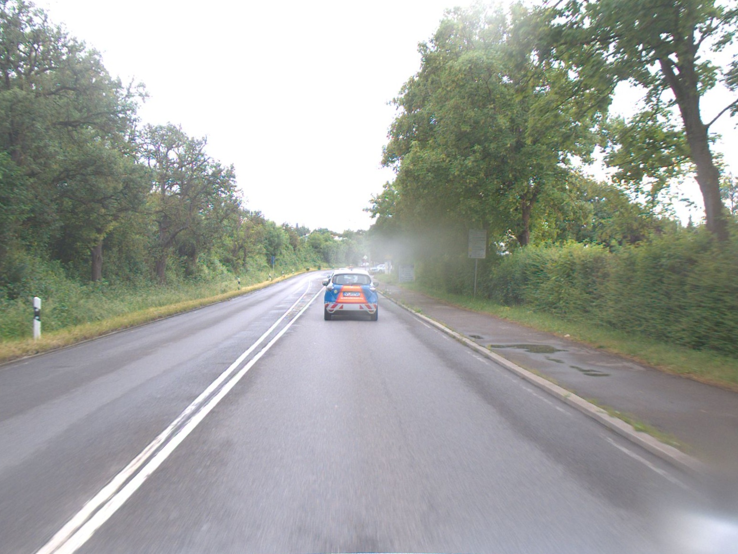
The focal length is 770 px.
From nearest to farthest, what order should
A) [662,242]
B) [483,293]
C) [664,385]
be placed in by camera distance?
[664,385]
[662,242]
[483,293]

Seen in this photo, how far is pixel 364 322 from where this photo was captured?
21636mm

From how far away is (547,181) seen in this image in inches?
1152

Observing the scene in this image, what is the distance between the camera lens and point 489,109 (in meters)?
29.3

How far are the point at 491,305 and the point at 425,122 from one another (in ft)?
37.8

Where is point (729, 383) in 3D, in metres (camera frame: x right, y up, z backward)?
(4.61, -1.29, -9.88)

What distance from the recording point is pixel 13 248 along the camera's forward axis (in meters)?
22.8

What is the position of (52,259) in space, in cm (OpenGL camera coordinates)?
(-1267, 66, -3059)

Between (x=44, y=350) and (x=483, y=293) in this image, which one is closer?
(x=44, y=350)

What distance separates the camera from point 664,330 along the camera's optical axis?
15.6 m

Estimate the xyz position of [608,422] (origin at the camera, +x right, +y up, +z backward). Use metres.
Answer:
(2.40, -1.39, -7.73)

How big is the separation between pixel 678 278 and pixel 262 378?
8.84 meters

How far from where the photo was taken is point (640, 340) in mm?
14387

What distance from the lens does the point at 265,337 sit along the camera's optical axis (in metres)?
16.7

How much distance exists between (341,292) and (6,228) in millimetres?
9774

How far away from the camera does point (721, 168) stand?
17.7 meters

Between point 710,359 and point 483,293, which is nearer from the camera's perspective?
point 710,359

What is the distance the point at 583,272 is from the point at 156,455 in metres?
16.6

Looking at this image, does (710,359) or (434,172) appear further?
(434,172)

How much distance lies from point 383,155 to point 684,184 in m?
25.0

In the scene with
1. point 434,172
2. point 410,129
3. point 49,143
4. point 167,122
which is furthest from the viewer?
point 167,122

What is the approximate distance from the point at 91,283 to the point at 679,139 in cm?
2569

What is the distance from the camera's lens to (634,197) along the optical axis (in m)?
20.3
